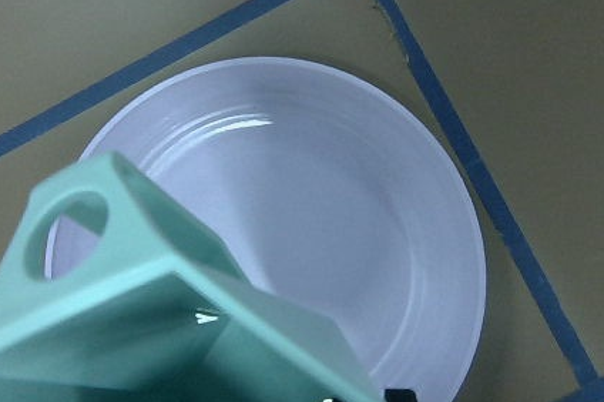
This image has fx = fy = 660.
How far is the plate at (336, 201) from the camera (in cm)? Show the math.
Real span ≈ 17.4 cm
Opposite edges: (174, 78), (482, 319)
Span in pixels = √((482 − 174)² + (319 − 78)²) = 391 px
Distance from the camera = focal length × real span / span in pixels = 660 × 17.4 / 391 = 29.4 cm
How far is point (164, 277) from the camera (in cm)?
11.8
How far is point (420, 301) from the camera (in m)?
0.307
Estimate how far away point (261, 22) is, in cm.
32.3
